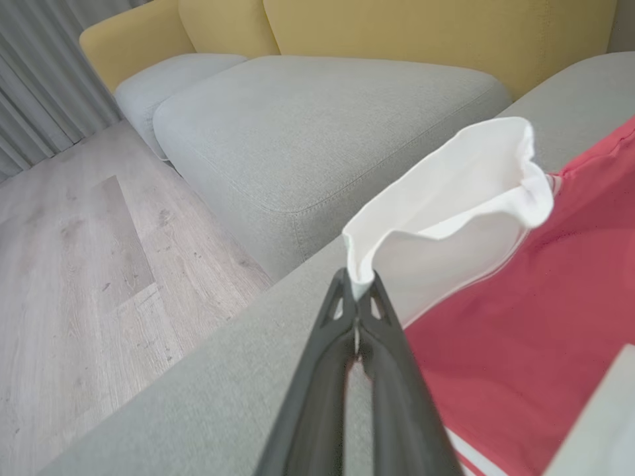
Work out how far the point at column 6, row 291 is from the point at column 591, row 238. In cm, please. It comes to 184.6 cm.
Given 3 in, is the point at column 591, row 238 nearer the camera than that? no
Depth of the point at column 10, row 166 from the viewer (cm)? 279.0 cm from the camera.
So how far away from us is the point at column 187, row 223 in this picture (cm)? Somewhere near 126.5 cm.
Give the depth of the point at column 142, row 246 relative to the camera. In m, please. Close to 1.247 m.
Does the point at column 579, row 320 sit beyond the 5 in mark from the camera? yes
